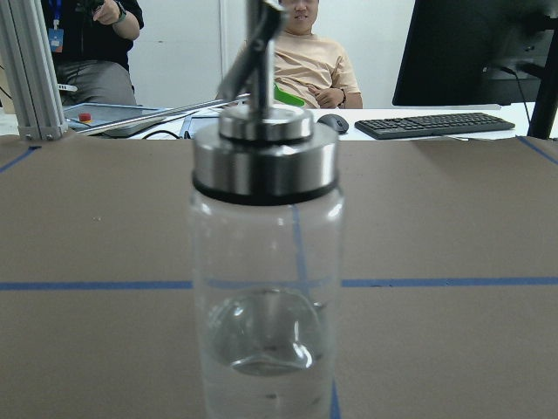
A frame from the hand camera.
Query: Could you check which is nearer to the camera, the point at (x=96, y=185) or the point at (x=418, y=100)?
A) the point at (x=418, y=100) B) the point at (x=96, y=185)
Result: B
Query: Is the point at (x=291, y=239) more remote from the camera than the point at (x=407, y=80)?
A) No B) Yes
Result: A
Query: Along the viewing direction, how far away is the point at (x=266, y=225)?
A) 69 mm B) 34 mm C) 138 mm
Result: C
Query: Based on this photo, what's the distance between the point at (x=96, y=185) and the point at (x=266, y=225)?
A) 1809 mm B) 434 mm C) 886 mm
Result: B
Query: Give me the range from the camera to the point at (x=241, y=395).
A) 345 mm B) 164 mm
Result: B
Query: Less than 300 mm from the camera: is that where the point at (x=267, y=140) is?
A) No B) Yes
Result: B
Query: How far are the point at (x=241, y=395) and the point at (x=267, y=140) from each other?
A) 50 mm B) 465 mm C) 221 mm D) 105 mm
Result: D
